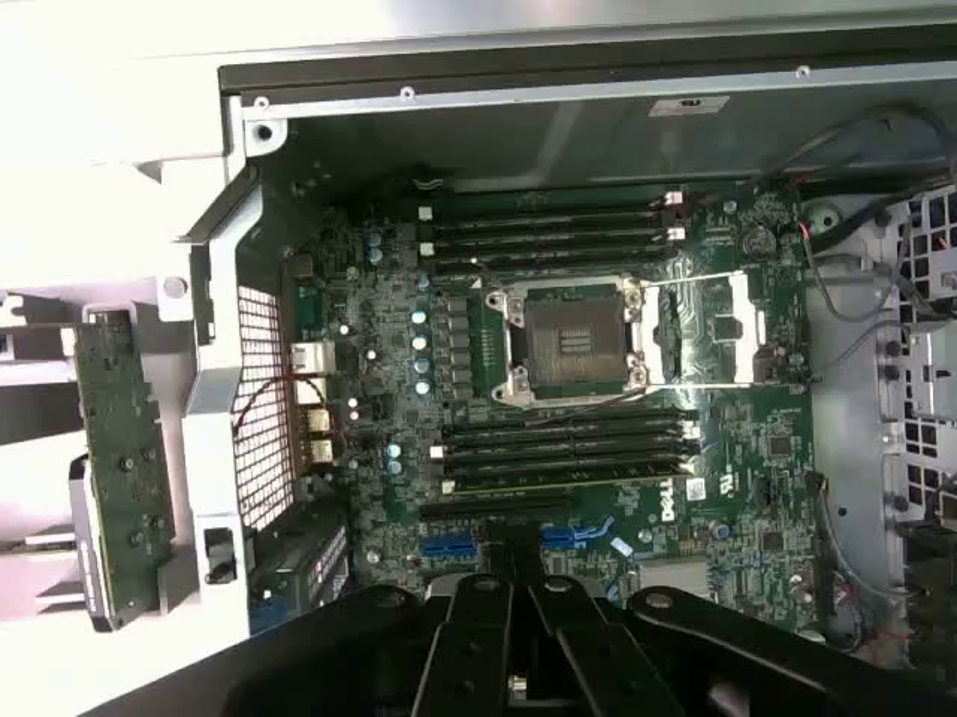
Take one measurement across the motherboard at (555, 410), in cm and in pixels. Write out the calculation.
Actual span ~ 30.6 cm
Opposite edges: (299, 415), (809, 406)
Span in pixels = sqrt((809 - 299)**2 + (415 - 406)**2) = 510 px
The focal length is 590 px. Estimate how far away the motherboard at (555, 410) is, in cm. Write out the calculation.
Distance from the camera = focal length * actual span / span in pixels = 590 * 30.6 / 510 = 35.4 cm
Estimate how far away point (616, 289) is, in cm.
35.3
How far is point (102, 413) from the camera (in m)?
0.297
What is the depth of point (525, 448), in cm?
35.4
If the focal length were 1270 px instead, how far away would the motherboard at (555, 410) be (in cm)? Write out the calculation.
Distance from the camera = focal length * actual span / span in pixels = 1270 * 30.6 / 510 = 76.2 cm
